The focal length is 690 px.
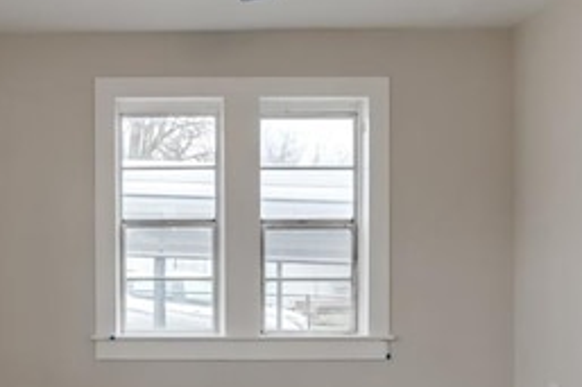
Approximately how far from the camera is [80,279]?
390 centimetres

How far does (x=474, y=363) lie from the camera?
4.32 metres

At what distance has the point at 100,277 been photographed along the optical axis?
3905 millimetres

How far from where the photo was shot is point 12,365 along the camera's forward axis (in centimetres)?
378

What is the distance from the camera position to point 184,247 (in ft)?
13.5

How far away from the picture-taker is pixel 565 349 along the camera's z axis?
389cm

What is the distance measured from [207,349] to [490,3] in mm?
2434

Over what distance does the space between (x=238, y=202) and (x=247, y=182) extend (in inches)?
5.3

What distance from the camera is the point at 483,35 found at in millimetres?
4455

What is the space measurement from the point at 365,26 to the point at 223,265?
5.32 feet

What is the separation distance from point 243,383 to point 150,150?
4.96 feet

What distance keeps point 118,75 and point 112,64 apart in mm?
79

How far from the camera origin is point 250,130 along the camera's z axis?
4152 mm

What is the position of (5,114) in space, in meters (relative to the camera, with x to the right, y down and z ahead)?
(-1.70, -0.48, 3.88)

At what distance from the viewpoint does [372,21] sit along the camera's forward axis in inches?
165

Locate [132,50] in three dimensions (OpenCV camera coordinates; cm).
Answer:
(-95, -84, 404)

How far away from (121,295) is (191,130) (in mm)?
1093

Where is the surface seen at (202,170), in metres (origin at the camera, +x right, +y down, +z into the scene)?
(-0.55, -0.13, 4.18)
